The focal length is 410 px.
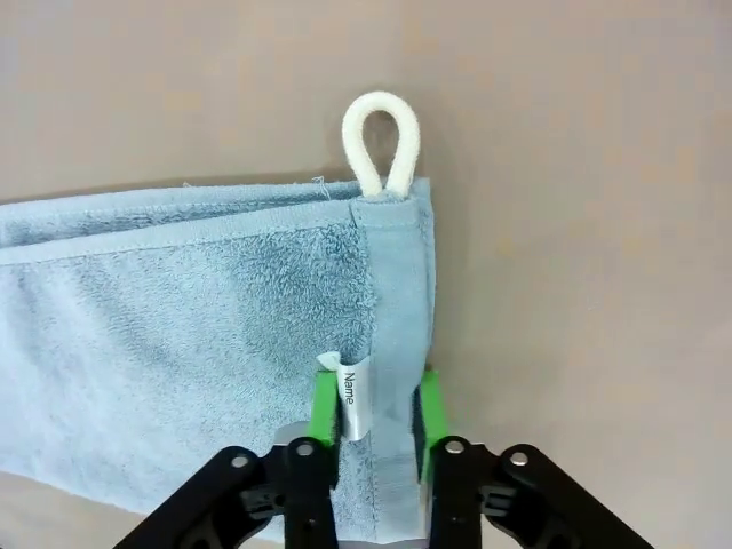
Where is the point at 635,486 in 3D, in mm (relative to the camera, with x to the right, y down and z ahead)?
(159, 122, 187)

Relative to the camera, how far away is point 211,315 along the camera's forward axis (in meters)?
0.14

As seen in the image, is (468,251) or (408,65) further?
(468,251)

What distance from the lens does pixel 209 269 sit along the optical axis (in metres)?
0.14

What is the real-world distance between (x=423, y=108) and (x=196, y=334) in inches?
4.44

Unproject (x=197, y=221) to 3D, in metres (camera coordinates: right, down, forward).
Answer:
(-0.057, -0.020, 0.129)

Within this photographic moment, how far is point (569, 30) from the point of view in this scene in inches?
4.10

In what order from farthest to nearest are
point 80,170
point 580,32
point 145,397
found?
1. point 145,397
2. point 80,170
3. point 580,32

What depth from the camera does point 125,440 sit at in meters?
0.17

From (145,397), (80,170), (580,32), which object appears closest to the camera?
(580,32)

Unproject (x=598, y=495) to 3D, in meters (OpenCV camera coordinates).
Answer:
(0.133, 0.123, 0.188)

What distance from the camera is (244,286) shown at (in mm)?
136

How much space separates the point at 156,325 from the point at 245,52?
0.343ft

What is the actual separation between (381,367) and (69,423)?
6.95 inches

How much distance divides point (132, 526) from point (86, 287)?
19.3 cm

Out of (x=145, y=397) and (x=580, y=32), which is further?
(x=145, y=397)

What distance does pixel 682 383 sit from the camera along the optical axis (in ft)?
0.52

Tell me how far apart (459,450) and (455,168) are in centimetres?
8.3

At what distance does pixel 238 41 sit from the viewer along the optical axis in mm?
110

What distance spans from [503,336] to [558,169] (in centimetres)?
6.4

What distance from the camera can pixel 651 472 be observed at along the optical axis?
0.18 metres

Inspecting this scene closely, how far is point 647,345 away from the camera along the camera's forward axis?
148mm

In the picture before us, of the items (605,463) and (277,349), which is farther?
(605,463)
